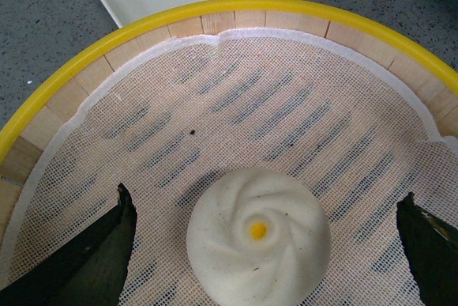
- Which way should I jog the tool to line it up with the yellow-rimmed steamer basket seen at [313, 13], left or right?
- Right.
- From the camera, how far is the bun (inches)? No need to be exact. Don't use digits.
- Four inches.
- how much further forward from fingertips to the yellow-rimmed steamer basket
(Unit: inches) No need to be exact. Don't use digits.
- Three inches.
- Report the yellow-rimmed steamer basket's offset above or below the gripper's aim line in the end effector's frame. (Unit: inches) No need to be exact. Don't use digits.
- Up two inches.
